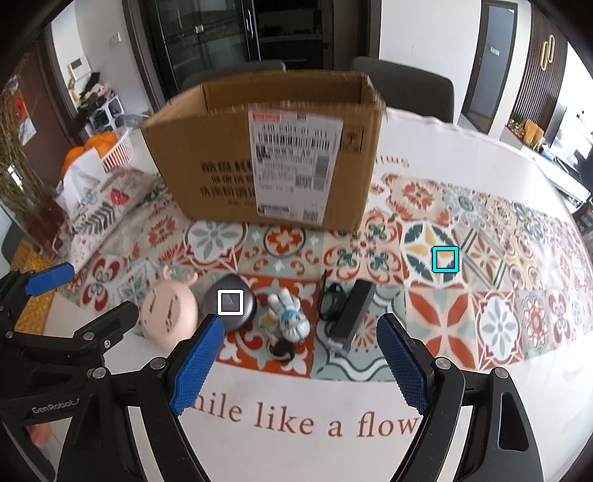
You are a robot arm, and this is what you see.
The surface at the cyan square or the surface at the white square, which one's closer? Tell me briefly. I'd say the surface at the white square.
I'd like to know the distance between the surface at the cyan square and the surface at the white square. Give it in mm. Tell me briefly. 252 mm
